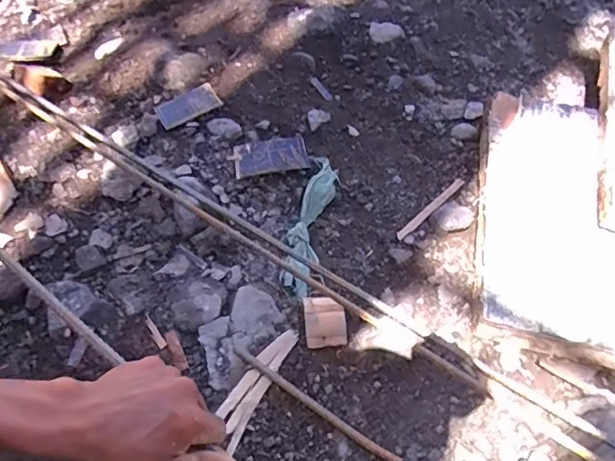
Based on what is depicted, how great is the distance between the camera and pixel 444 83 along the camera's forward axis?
99.6 centimetres

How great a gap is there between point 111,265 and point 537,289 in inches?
23.39

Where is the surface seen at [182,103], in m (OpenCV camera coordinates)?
(-0.218, -0.222, 0.888)

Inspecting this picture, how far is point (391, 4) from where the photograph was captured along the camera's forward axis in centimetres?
111.7

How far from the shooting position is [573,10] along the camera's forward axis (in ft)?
3.848

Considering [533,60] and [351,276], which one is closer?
[351,276]

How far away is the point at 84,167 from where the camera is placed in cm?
82.6

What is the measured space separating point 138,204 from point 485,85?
0.700m

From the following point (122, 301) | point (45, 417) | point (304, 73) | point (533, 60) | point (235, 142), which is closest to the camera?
point (45, 417)

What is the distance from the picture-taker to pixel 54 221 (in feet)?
2.518

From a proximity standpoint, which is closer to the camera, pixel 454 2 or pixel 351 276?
pixel 351 276

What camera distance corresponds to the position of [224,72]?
0.937m

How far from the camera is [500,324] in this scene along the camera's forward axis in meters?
0.646

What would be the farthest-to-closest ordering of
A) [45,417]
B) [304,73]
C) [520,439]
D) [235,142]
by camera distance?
[304,73]
[235,142]
[520,439]
[45,417]

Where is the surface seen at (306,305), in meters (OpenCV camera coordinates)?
(-0.001, 0.106, 0.714)

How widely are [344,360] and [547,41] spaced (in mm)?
865

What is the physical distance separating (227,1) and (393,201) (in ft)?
1.883

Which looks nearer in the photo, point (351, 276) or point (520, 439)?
point (520, 439)

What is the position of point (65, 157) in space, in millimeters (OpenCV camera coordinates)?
(-397, -119, 830)

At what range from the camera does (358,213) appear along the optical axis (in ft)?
2.693

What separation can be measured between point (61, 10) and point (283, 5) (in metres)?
0.447

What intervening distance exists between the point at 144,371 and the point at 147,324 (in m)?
0.279

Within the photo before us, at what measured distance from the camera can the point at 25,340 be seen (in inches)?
26.10
